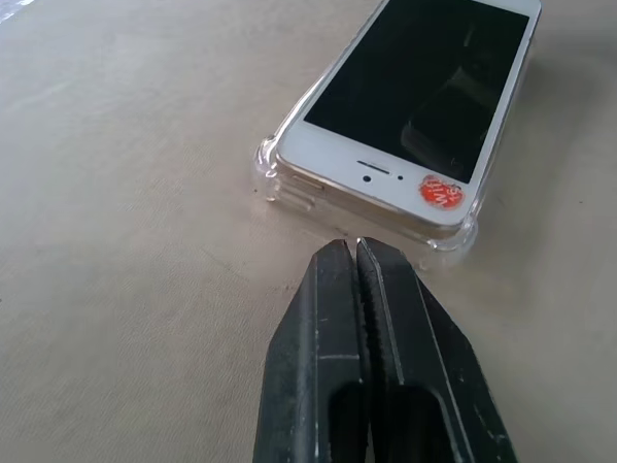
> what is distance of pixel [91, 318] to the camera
around 90 millimeters
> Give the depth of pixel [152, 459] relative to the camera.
around 75 millimeters
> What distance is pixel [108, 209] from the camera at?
around 107 millimeters
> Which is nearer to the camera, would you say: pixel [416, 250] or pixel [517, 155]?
pixel [416, 250]
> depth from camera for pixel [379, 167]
around 106 millimeters
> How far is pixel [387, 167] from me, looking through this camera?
around 106 millimeters
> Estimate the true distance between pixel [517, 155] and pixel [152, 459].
around 125 millimeters
